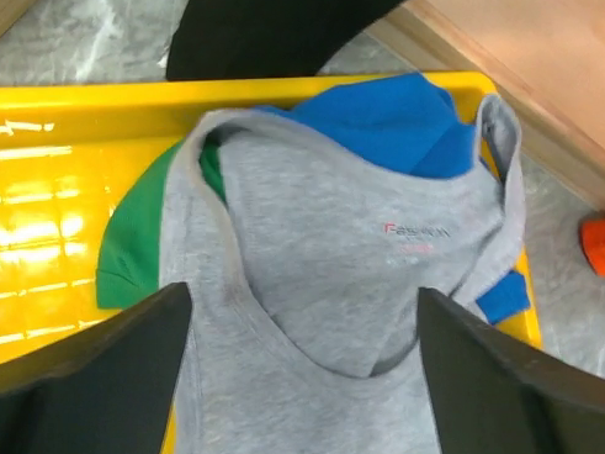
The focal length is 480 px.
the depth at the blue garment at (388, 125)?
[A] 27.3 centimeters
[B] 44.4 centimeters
[A] 27.3 centimeters
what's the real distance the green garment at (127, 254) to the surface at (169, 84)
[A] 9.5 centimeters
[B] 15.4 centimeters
[A] 9.5 centimeters
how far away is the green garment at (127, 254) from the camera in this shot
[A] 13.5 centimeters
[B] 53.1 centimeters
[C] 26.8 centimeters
[C] 26.8 centimeters
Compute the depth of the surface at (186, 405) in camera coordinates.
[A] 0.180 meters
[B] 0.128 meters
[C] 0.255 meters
[C] 0.255 meters
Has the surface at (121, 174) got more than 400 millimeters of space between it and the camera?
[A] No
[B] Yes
[A] No
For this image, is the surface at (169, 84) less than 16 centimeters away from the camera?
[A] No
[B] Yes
[A] No
